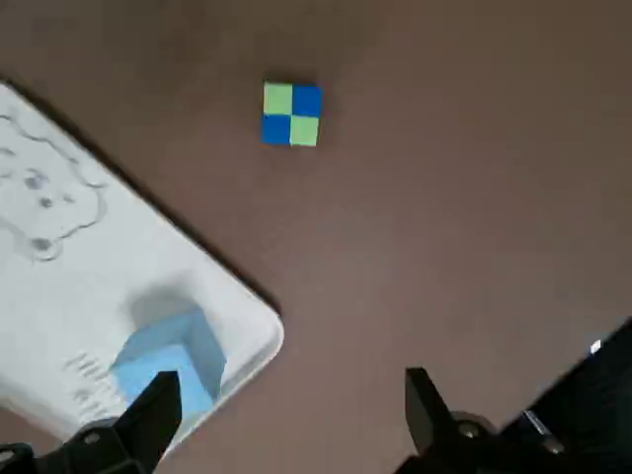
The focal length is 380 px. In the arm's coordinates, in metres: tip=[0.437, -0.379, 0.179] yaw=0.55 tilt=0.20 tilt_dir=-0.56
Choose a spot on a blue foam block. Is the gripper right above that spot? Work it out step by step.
Blue foam block: at (174, 361)
Spot straight below the gripper: (288, 244)
Gap right in the picture: about -0.086 m
Gap up in the picture: about -0.069 m
Picture right, in the arm's axes = (cos(yaw), sin(yaw)) = (cos(0.55), sin(0.55)) = (0.853, 0.523)
Picture up, in the arm's axes = (-sin(yaw), cos(yaw)) = (-0.523, 0.853)
Move = gap right * picture right + gap up * picture up = -0.086 * (0.853, 0.523) + (-0.069) * (-0.523, 0.853) = (-0.037, -0.104) m
New position = tip + move = (0.437, -0.379) + (-0.037, -0.104) = (0.400, -0.483) m
Distance to move = sqrt((-0.037)^2 + (-0.104)^2) = 0.110 m
Lined up (within 0.02 m)? 0.110 >= 0.02, so no
